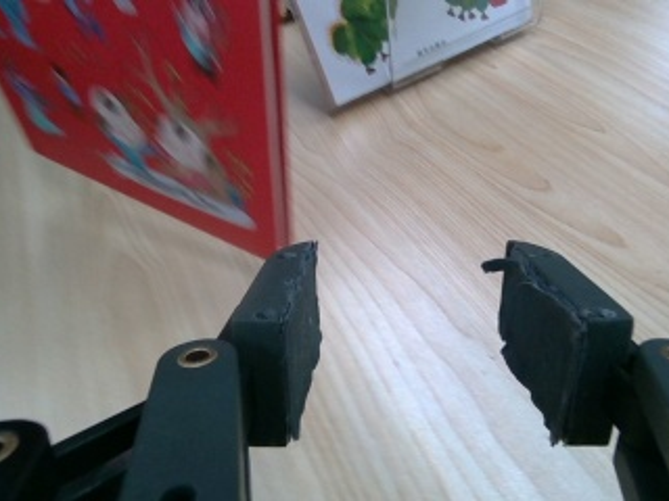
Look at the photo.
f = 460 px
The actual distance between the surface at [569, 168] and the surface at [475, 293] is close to 4 inches.
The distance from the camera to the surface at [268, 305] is 3 inches.
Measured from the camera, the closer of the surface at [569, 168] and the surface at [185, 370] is the surface at [185, 370].
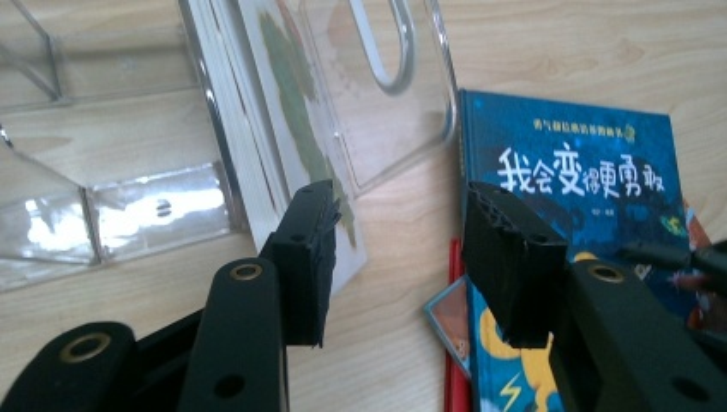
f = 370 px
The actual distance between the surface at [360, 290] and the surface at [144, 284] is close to 5 inches.
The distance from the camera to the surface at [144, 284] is 9 inches.
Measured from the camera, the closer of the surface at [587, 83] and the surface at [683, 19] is the surface at [587, 83].
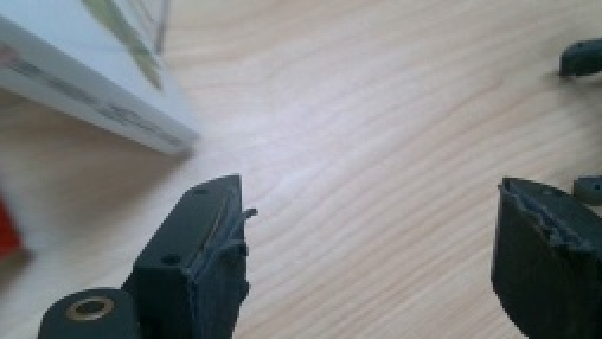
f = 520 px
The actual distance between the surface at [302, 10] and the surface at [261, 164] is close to 4 inches.
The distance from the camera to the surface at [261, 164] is 9 inches.
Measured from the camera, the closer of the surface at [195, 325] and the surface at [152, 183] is the surface at [195, 325].
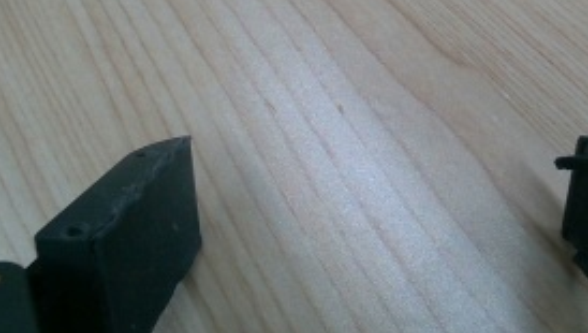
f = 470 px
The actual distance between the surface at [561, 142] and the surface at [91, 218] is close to 4 inches.
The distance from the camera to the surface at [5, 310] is 2 inches.
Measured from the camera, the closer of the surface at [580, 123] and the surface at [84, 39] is the surface at [580, 123].
